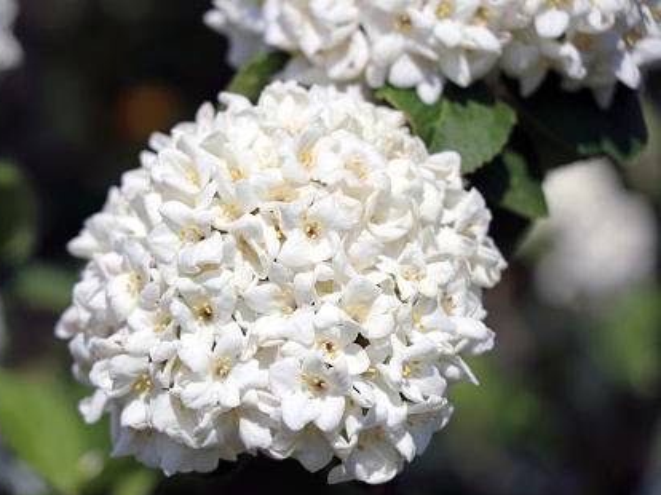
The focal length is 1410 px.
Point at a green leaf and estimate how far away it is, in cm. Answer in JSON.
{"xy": [457, 122], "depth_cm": 28.1}
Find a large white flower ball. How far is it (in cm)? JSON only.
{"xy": [281, 288], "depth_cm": 25.2}
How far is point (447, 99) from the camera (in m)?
0.284
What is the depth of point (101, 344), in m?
0.261
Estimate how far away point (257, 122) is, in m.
0.266
